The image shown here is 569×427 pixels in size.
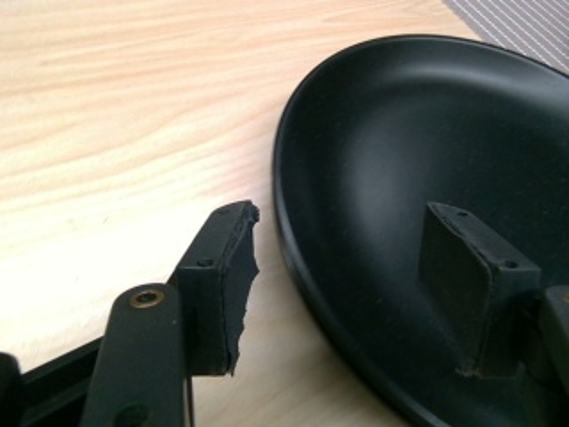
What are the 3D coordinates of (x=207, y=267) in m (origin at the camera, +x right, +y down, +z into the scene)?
(-0.015, 0.010, 0.075)

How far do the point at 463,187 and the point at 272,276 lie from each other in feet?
0.36

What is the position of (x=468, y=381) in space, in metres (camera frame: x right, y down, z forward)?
(0.062, 0.056, 0.125)

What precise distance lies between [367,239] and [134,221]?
0.334ft

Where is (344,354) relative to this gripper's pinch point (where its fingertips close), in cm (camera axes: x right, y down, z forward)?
(0.3, 3.6, 0.6)

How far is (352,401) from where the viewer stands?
143mm

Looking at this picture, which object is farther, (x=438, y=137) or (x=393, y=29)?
(x=393, y=29)

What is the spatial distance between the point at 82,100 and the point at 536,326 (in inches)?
8.49

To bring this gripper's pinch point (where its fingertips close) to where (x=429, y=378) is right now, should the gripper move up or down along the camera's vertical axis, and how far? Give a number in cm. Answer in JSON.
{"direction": "down", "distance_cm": 4.5}

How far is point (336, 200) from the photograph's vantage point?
0.568ft

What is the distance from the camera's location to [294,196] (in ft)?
0.51

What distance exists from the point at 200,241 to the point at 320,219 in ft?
0.28

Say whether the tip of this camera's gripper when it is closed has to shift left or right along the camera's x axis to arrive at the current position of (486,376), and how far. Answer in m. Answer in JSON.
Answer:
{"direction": "right", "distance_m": 0.024}

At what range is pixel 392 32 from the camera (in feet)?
0.91

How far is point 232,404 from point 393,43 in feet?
0.62

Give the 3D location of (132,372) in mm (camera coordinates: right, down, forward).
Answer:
(-20, 22, 53)

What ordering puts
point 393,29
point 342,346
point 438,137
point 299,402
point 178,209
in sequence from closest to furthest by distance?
point 342,346 → point 299,402 → point 178,209 → point 438,137 → point 393,29

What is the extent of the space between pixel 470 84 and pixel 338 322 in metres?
0.18

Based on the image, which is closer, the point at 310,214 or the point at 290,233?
the point at 290,233

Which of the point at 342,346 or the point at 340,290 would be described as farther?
the point at 340,290

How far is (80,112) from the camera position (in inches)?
7.81

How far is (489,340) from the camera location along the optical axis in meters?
0.07

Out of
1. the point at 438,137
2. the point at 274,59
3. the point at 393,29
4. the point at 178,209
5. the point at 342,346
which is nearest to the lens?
the point at 342,346

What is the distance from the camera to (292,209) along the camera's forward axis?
15.0cm

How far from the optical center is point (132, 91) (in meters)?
0.21

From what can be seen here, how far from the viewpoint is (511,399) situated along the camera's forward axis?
0.12m

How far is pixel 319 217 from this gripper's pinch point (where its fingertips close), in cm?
5.0
